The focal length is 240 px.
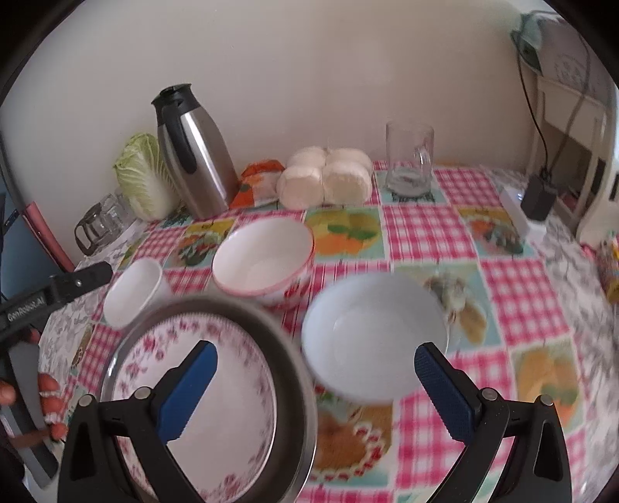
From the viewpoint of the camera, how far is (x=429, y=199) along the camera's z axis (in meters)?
0.354

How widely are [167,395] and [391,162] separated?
1.353 ft

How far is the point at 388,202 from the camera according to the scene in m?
0.365

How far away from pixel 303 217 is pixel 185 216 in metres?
0.291

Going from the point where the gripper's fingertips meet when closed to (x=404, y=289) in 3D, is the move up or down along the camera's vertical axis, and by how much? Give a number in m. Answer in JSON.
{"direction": "up", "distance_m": 0.021}

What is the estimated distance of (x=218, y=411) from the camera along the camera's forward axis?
0.180 m

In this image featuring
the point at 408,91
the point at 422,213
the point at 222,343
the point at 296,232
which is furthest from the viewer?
the point at 408,91

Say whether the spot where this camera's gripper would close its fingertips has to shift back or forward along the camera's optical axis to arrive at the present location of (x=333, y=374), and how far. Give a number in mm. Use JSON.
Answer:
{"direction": "forward", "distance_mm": 42}

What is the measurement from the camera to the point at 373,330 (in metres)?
0.200

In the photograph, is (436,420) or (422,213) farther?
(422,213)

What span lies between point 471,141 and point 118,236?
92.5 centimetres

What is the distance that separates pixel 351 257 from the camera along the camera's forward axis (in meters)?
0.294

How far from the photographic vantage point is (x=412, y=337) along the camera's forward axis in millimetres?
185

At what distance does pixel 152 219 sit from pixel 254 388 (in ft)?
1.619

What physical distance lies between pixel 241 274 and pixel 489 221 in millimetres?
376

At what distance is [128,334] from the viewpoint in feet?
0.647

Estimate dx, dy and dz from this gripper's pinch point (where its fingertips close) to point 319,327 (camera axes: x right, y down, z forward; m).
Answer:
(0.004, 0.010, 0.065)

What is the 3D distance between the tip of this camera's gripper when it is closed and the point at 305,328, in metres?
0.053

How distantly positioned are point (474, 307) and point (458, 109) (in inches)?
17.71

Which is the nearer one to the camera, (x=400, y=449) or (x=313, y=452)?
(x=313, y=452)

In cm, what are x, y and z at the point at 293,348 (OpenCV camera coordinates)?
(-1.5, 5.6, 16.8)

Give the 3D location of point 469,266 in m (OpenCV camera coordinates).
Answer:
(0.196, -0.008, 0.252)

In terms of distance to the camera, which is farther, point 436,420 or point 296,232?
point 296,232

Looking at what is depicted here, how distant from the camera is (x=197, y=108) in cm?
30.6

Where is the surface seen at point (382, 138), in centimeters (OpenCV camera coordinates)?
(15.4, -29.8, 45.2)

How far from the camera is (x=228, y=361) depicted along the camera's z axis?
0.195 meters

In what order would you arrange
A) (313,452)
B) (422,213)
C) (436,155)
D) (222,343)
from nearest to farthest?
(313,452), (222,343), (422,213), (436,155)
